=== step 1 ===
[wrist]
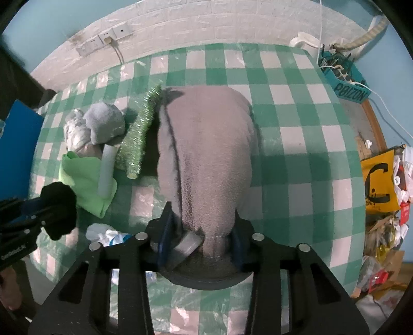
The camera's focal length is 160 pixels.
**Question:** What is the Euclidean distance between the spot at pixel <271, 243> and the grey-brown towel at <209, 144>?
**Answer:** 79 mm

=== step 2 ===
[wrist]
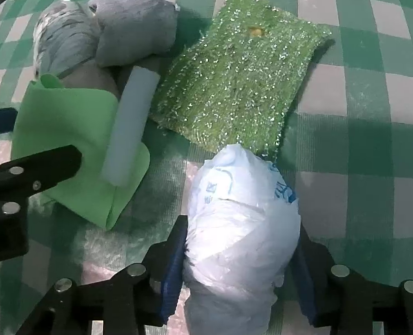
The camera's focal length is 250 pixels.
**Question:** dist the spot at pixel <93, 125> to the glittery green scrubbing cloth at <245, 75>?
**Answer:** 91 mm

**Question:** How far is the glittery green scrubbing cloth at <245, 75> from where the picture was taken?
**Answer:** 133 mm

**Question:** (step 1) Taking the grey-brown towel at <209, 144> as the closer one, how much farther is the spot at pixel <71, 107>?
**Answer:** 115 mm

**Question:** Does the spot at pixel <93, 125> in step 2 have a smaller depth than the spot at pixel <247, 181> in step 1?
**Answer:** No

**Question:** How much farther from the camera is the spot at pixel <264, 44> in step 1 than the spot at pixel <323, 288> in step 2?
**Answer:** 127 mm

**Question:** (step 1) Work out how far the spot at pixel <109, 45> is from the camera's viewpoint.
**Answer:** 545 mm

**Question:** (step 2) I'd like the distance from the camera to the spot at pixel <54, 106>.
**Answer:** 119 mm

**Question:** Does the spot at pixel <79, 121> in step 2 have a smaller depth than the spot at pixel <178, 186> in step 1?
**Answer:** No

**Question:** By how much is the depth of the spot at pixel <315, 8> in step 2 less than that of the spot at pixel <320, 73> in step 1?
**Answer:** 25 mm

